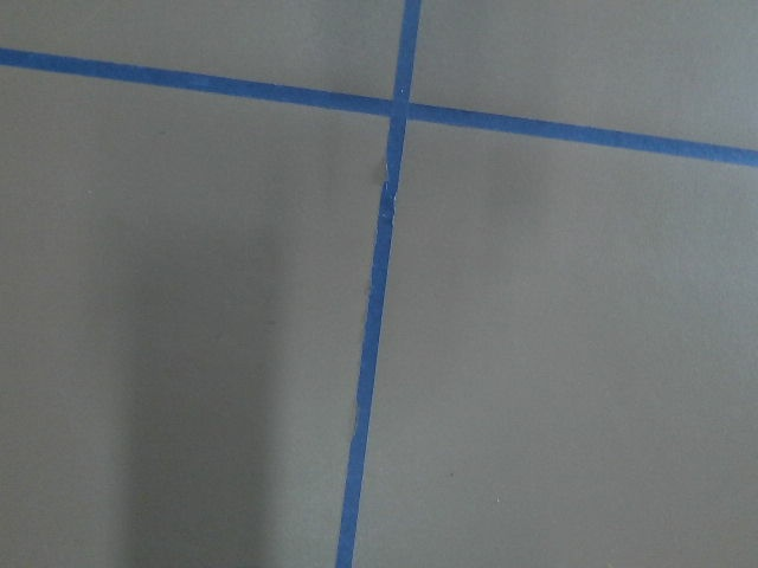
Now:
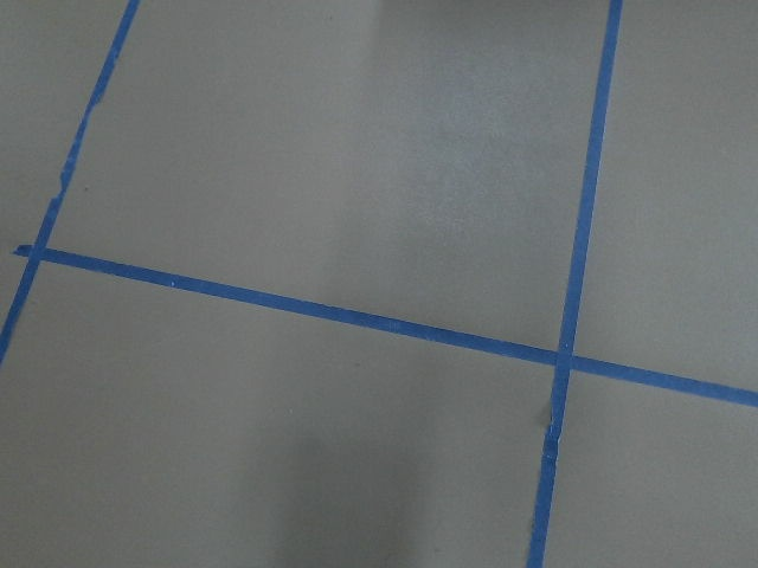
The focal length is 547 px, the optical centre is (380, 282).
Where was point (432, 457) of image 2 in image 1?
[259, 228]
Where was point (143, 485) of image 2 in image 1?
out of view
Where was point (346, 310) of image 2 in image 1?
[141, 68]
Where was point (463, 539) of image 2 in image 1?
[298, 308]
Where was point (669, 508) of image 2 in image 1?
[509, 256]
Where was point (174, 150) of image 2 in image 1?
out of view
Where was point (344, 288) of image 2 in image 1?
[135, 40]
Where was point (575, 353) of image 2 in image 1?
[411, 100]
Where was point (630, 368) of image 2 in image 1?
[471, 113]
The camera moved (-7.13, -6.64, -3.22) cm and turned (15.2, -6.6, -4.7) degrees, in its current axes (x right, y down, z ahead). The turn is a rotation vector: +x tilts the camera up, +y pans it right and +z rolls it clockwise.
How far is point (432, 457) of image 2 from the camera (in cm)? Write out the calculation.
Match in image 1: (259, 228)
Lens distortion: small
Corrected for the turn = (259, 228) rotated by (-15.2, 6.6, 4.7) degrees = (322, 367)
Parallax in x = 322 - 432 = -110 px
Pixels from centre = 322 - 380 = -58 px
Depth = (focal length * move right - pixels from centre * move ahead) / parallax = (547 * (-7.13) - (-58) * (-3.22)) / (-110) = (-3900.11 - 186.76) / (-110) = -4086.87 / (-110) = 37.2 cm
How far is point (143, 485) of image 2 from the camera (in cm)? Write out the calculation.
Match in image 1: out of view, so can't triangulate
Depth by eye ~ 37.7 cm
